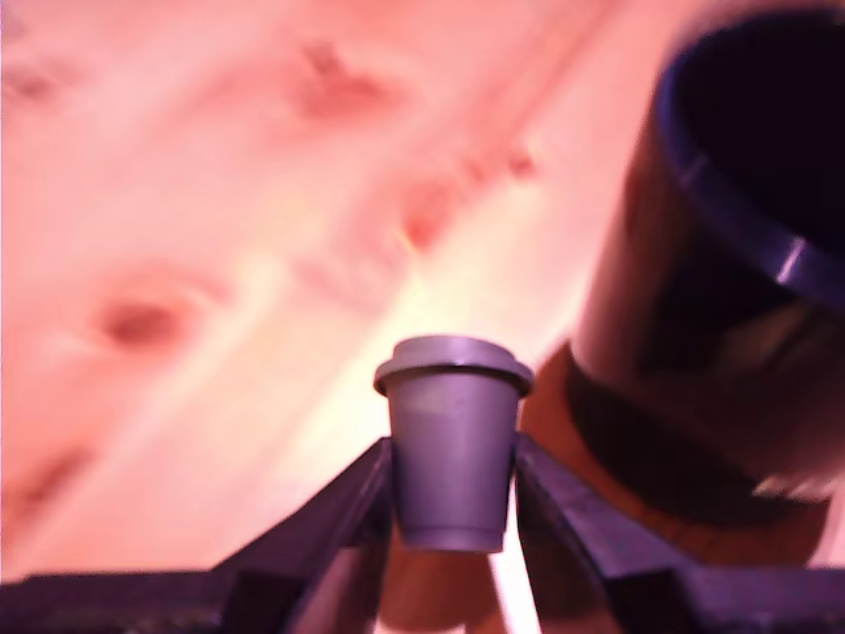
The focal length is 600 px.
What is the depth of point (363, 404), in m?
0.179
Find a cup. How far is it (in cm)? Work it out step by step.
Position in the image: (453, 390)
Endpoints: (445, 550), (456, 335)
Span in the image = √((456 − 445)² + (550 − 335)²) = 215 px
True span ≈ 4.1 cm
Depth = focal length × true span ÷ span in the image = 600 × 4.1 ÷ 215 = 11.4 cm
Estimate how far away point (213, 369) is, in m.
0.187
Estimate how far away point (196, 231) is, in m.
0.217
